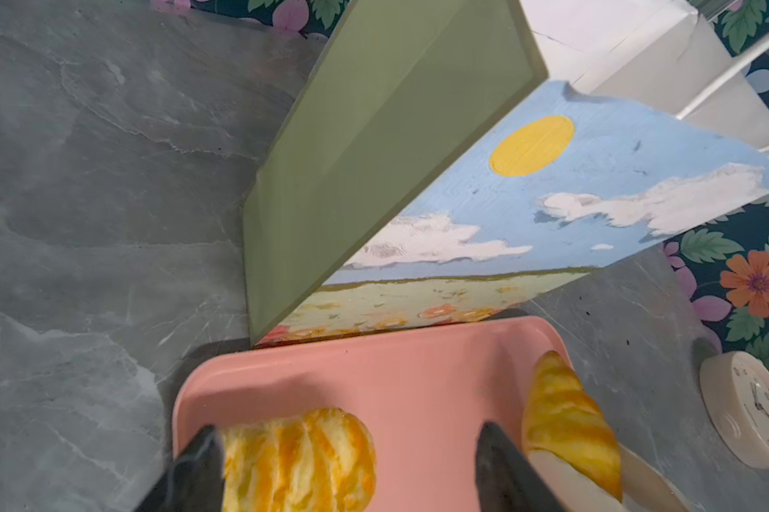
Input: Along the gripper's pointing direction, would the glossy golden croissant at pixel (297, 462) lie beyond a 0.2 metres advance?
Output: No
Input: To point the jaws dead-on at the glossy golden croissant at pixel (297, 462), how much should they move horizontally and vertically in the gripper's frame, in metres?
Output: Left by 0.030 metres, down by 0.154 metres
